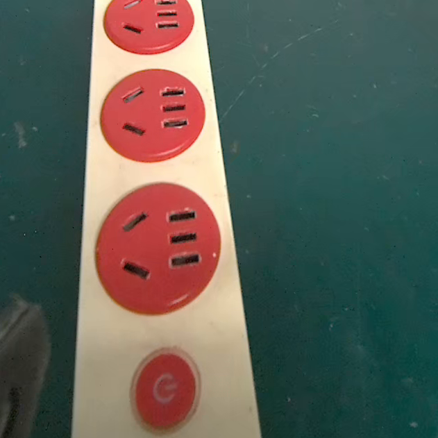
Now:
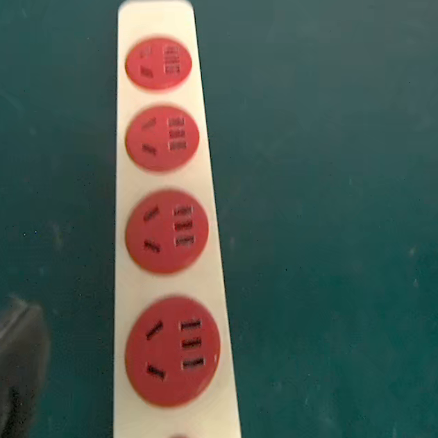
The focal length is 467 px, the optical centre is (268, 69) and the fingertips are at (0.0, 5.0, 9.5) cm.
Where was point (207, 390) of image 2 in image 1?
[204, 294]
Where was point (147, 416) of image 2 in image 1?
[123, 324]
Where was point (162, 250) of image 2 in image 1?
[146, 134]
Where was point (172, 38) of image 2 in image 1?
out of view
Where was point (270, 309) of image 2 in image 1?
[283, 217]
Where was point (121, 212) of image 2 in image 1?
[95, 94]
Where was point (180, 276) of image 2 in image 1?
[168, 162]
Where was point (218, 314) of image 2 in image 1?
[218, 207]
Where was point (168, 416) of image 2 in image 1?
[151, 324]
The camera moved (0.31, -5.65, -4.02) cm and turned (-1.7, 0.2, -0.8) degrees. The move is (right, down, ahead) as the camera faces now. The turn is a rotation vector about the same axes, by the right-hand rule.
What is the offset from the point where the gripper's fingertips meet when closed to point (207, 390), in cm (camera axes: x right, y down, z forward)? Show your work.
In image 1: (204, 294)
Lens distortion: small, but non-square pixels can throw off triangulation
Depth by eye: about 17.1 cm
Right of the camera: about -2.2 cm
Down from the camera: about 11.0 cm
Offset = (right, down, depth) - fingertips = (-2.2, 11.0, 17.1) - (0.0, 5.0, 9.5) = (-2.2, 6.0, 7.6) cm
If I closed now, would that point be between the fingertips? no
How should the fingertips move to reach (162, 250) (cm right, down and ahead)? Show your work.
In image 1: (146, 134)
Lens distortion: small
Corrected for the turn = (146, 134) rotated by (1.7, -0.2, 0.8) degrees = (144, 118)
Parallax in y = 118 - 250 = -132 px
Pixels from centre = 118 - 69 = 49 px
Depth = (focal length * move down - pixels from centre * move ahead) / parallax = (467 * (-5.65) - 49 * (-4.02)) / (-132) = (-2638.55 - (-196.98)) / (-132) = -2441.57 / (-132) = 18.5 cm
Right of the camera: about -4.2 cm
Down from the camera: about 6.7 cm
Offset = (right, down, depth) - fingertips = (-4.2, 6.7, 18.5) - (0.0, 5.0, 9.5) = (-4.2, 1.7, 9.0) cm
If I closed now, would that point be between the fingertips? no
